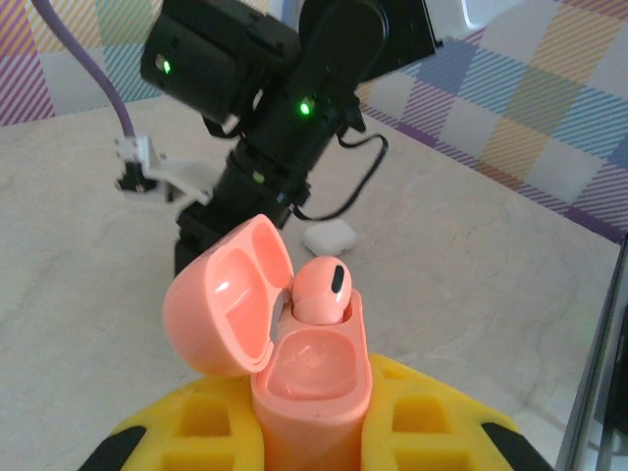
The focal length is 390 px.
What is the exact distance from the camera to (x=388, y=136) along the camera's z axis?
27.37 inches

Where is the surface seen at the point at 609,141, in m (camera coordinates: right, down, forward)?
(0.465, -0.147, 0.588)

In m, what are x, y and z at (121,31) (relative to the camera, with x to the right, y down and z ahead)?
(-0.284, -0.311, 0.578)

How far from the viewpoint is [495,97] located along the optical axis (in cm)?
66.7

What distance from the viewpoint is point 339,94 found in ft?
0.69

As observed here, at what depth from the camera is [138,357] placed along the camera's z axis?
0.30 metres

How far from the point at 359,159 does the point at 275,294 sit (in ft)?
1.82

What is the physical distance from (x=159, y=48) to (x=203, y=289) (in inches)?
8.30

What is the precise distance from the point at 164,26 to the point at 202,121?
16.34 inches

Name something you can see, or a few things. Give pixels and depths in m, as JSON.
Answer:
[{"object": "white case", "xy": [328, 235], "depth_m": 0.431}, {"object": "salmon-pink charging case", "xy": [312, 378], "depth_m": 0.067}]

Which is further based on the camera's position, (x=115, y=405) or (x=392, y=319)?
(x=392, y=319)

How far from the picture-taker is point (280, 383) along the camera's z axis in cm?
6.4

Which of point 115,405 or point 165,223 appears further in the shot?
point 165,223

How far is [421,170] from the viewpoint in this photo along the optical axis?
2.048 feet

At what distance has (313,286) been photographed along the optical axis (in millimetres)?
90

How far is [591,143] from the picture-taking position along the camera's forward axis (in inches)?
23.79

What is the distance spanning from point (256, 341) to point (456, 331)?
362 mm

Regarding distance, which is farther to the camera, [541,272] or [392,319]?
[541,272]
